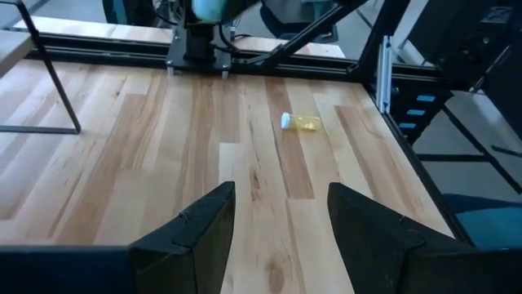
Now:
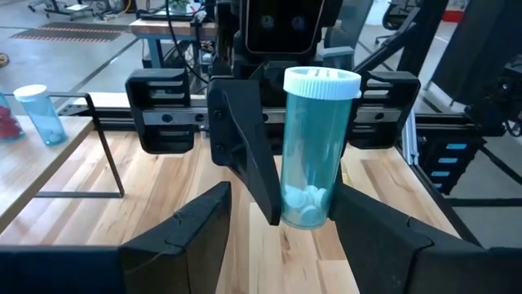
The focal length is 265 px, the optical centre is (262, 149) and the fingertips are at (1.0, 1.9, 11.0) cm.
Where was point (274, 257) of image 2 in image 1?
[243, 195]
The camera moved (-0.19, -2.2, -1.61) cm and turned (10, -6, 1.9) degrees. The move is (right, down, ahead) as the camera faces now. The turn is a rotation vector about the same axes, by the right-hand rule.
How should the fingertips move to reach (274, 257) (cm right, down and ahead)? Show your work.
In image 1: (243, 195)
Lens distortion: small
With the camera's turn undone = (243, 195) rotated by (-10, 6, -1.9) degrees = (273, 245)
Parallax in y = 245 - 257 = -12 px
Pixels from centre = 245 - 149 = 96 px
Depth = (focal length × move down - pixels from centre × move ahead) / parallax = (265 × (-2.2) - 96 × (-1.61)) / (-12) = (-583 - (-154.56)) / (-12) = -428.44 / (-12) = 35.7 cm
Right of the camera ≈ 1.6 cm
Down from the camera ≈ 14.7 cm
Offset = (right, down, depth) - fingertips = (1.6, 14.7, 35.7) - (1.0, 1.9, 11.0) = (0.6, 12.8, 24.7) cm
Between the fingers? no
